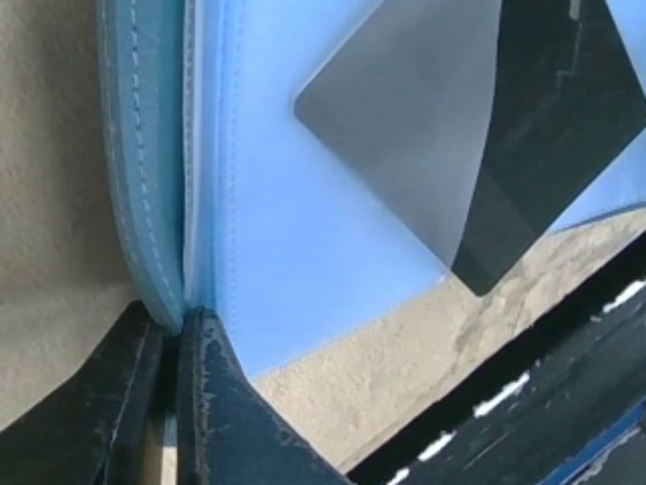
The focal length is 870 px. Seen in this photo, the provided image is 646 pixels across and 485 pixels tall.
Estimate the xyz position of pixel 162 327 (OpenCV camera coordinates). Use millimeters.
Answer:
(-25, 13, 131)

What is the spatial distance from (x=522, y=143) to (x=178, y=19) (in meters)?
0.081

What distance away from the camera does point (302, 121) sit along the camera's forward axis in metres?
0.132

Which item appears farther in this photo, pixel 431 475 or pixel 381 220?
pixel 431 475

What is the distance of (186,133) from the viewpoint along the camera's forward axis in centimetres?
12.0

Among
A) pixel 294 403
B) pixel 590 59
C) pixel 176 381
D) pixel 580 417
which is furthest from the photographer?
pixel 580 417

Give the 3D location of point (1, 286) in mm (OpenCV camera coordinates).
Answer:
(-54, 8, 141)

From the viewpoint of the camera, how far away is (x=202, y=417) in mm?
94

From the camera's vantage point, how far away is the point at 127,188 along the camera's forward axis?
12.0 cm

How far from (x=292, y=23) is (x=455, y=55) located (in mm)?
35

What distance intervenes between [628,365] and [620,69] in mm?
128

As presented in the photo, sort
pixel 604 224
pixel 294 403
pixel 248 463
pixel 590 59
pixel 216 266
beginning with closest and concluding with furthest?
pixel 248 463 < pixel 216 266 < pixel 590 59 < pixel 294 403 < pixel 604 224

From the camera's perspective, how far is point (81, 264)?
0.484 ft

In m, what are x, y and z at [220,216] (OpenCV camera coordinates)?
(-0.016, -0.004, 0.133)

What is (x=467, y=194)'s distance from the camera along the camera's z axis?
167 mm

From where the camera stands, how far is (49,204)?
13.7cm

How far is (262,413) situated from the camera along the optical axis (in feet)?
0.317

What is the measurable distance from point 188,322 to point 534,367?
142 millimetres

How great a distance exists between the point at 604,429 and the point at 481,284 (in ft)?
0.407

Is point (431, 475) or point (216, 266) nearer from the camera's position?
point (216, 266)

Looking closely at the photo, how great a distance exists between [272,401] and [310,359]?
13 mm

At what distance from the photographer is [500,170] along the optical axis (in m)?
0.169

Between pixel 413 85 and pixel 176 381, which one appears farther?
pixel 413 85
